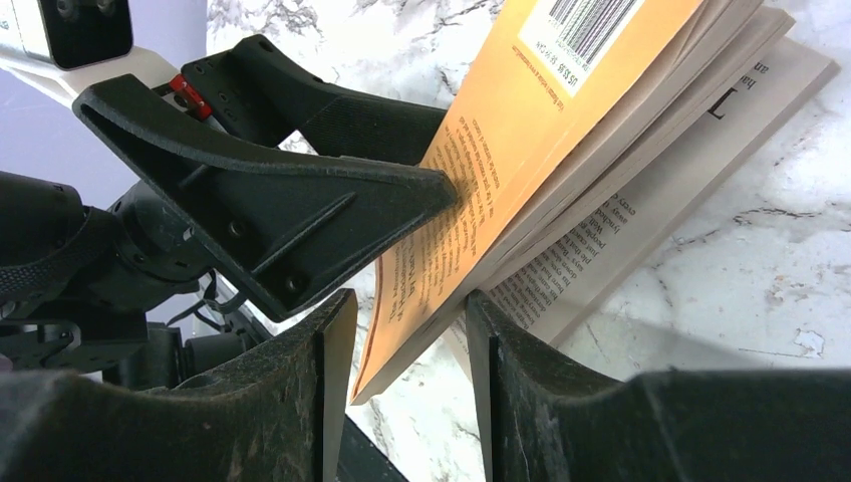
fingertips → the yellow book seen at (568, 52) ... 94 mm.
